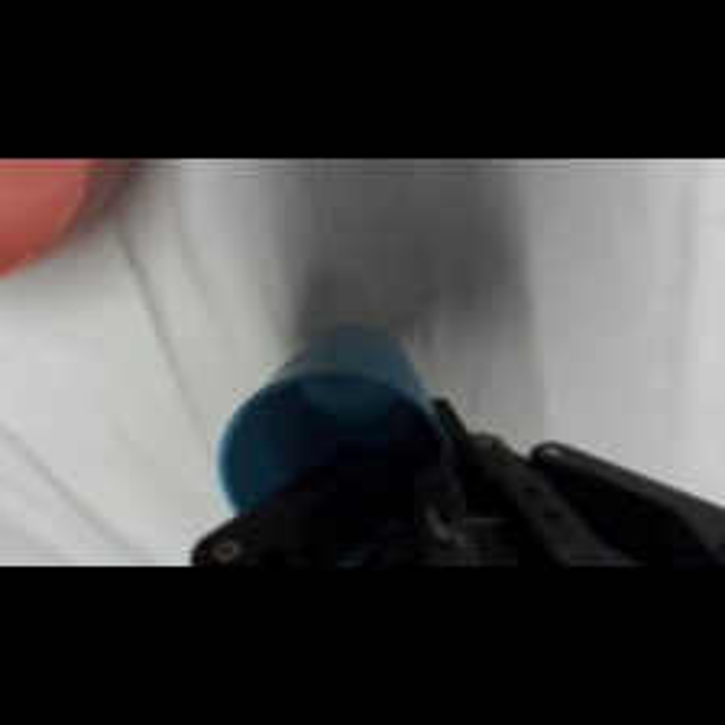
distance camera the pink bowl at x=50, y=211
[m] Number only. Answer: 0.206
How much greater is the camera distance to the surface at x=27, y=448 than to the surface at x=529, y=509? [m] Number only. Answer: 0.167
What is the depth value of the surface at x=234, y=529? [m] Number only. Answer: 0.087
Which has more distance from the camera: the surface at x=684, y=500 or the surface at x=503, y=218? Answer: surface at x=503, y=218
How far away does the surface at x=687, y=386 sit from the point where this was shot? [m] Number only. Answer: 0.242
Where along the depth axis is the surface at x=134, y=341, counting from the camera? [m] Number only. Answer: 0.231
